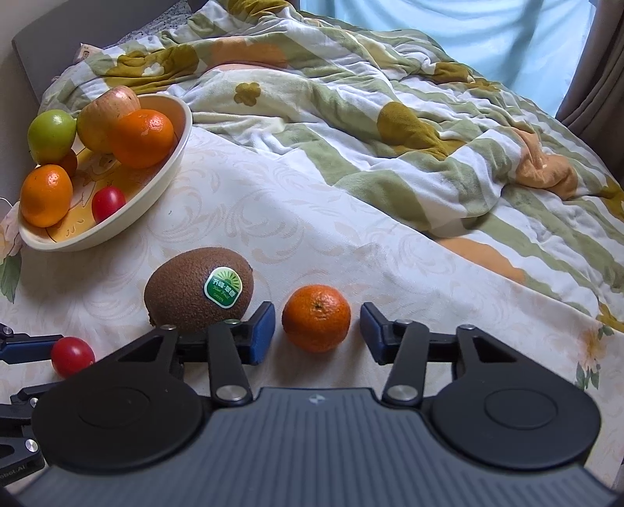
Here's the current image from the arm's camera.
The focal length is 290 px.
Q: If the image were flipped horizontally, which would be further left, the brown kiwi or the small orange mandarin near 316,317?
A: The small orange mandarin
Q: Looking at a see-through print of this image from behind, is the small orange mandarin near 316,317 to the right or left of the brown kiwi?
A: Left
